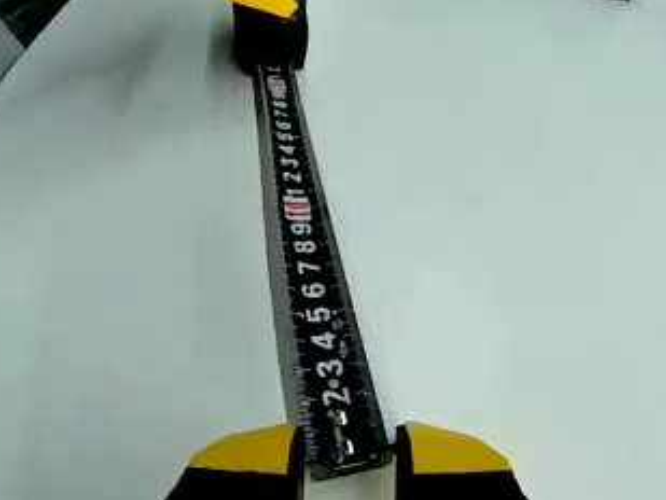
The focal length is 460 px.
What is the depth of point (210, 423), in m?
0.128
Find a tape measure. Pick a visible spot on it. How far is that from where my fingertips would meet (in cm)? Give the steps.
Where the fingertips would meet: at (363, 408), depth ≈ 12.5 cm
Tape measure: at (337, 404), depth ≈ 11.9 cm
Forward = object depth − fingertip depth = 11.9 − 12.5 = -0.6 cm
Right of the fingertips ≈ -0.8 cm
Down from the fingertips ≈ -0.5 cm
Distance = √(forward² + right² + down²) = √((-0.6)² + (-0.8)² + (-0.5)²) = 1.1 cm
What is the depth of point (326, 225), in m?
0.176
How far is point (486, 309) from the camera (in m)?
0.159
